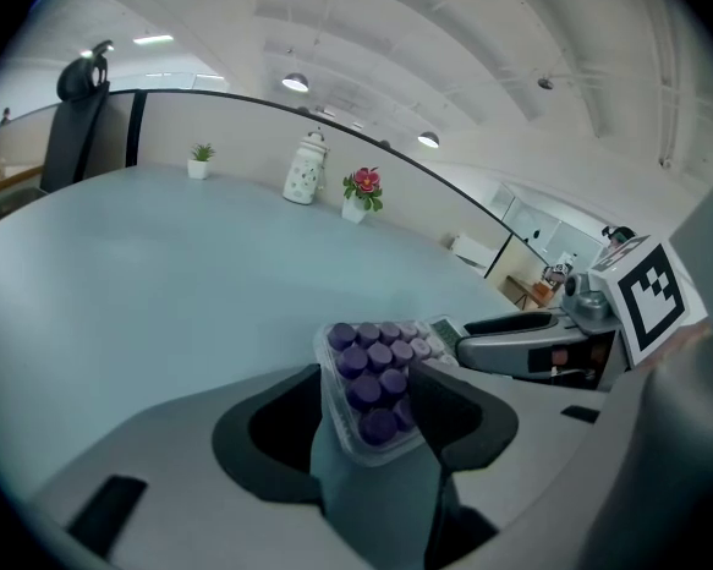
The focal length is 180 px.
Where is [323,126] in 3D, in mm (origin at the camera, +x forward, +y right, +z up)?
(430, -101, 462)

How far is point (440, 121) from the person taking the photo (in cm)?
345.8

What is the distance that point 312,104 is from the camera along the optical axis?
152.39 inches

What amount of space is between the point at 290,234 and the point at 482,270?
1.040 m

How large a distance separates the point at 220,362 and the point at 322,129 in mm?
606

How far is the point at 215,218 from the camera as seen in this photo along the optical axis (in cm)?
23.5

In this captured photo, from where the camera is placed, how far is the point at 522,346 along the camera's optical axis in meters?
0.092

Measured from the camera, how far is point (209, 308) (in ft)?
0.415

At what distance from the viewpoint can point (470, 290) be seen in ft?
1.361

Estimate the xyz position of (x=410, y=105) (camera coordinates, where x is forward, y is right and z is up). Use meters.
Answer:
(3.301, 1.311, 4.432)

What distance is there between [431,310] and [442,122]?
5675mm

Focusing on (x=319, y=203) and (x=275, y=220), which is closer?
(x=275, y=220)

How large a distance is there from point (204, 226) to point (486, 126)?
560.1cm

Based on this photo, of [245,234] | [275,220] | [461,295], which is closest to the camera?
[245,234]

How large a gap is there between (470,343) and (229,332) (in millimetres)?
180

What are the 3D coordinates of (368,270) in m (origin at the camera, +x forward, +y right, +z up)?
(0.288, 0.019, 0.022)

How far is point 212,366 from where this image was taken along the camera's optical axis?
9.6cm

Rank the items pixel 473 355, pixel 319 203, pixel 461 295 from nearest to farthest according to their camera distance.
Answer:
pixel 473 355 → pixel 461 295 → pixel 319 203

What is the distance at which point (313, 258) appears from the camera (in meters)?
0.253

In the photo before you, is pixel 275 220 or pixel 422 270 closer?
pixel 275 220

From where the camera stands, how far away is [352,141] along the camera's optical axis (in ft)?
1.555

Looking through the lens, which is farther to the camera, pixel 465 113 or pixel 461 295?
pixel 465 113

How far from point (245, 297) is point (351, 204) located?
367 mm
